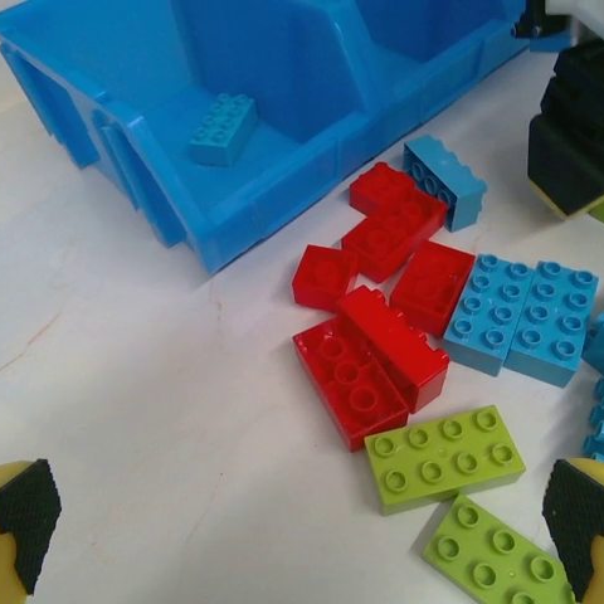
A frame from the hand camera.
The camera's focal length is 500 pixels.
Which of the two gets the larger horizontal pixel coordinate, the small light blue brick at (553,327) or the lime green brick at (427,462)?
the small light blue brick
If a waterline drawn on the image rose steadily from its bottom edge, which of the lime green brick at (427,462) or the small light blue brick at (553,327) would it reach last?
the small light blue brick
If this photo were flipped upside down, would the lime green brick at (427,462) appear above the small light blue brick at (553,327)?
yes
Looking through the camera, which side of the lime green brick at (427,462) does the small light blue brick at (553,327) sit on, right or left?
right
